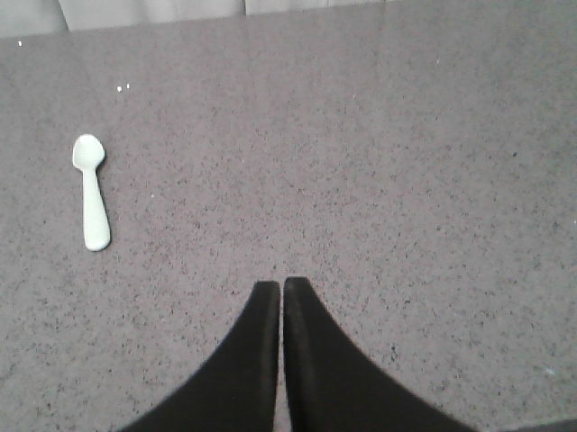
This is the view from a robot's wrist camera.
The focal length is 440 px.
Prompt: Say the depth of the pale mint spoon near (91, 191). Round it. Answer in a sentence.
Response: The distance from the camera to the pale mint spoon near (91, 191) is 44 centimeters.

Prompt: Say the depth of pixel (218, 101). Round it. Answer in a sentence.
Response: The distance from the camera to pixel (218, 101) is 55 centimeters.

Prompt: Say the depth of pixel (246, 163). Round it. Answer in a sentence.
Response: The distance from the camera to pixel (246, 163) is 47 centimeters.

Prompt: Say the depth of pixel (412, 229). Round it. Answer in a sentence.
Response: The distance from the camera to pixel (412, 229) is 40 centimeters.

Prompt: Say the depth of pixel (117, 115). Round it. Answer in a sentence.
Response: The distance from the camera to pixel (117, 115) is 54 centimeters.

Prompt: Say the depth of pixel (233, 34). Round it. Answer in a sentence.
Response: The distance from the camera to pixel (233, 34) is 67 centimeters.

